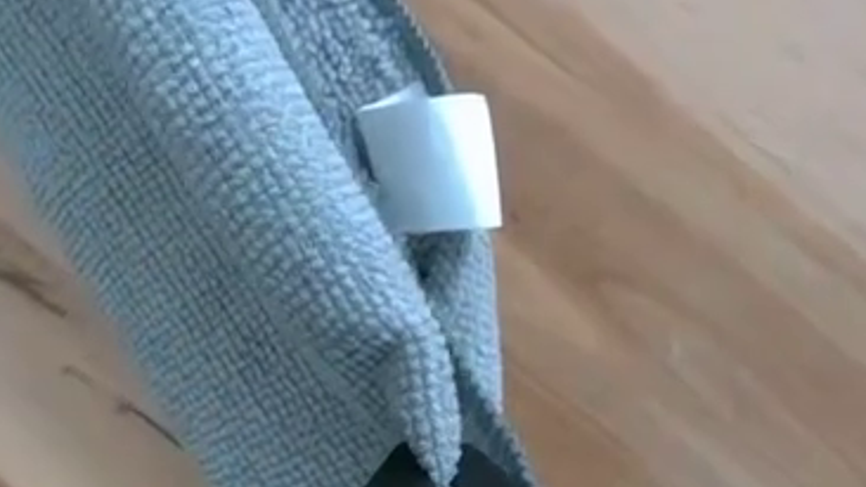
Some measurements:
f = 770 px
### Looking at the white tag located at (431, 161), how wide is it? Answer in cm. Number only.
2.1

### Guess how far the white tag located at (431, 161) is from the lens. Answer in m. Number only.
0.130

